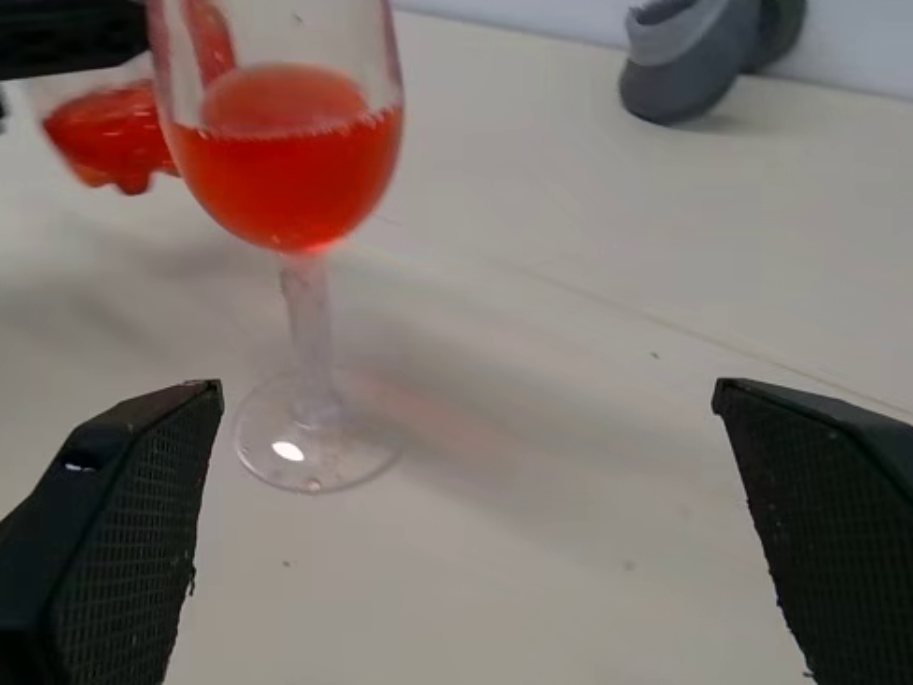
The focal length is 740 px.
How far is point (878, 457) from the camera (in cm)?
7.0
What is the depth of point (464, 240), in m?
0.41
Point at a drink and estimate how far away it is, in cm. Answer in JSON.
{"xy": [287, 161], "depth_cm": 18.6}
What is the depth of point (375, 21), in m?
0.19
